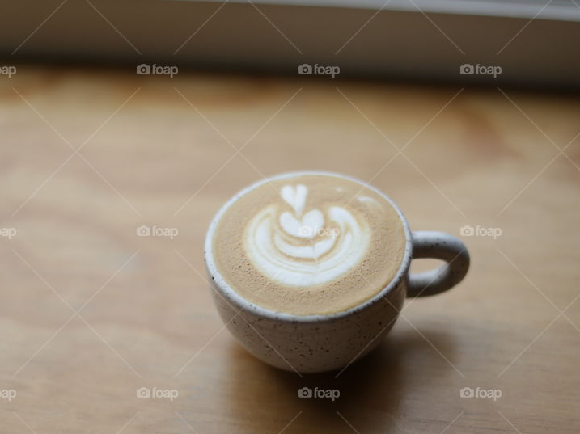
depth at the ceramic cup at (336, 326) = 47 cm
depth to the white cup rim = 47 cm
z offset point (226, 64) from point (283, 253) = 18 cm
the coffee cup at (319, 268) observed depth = 49 cm
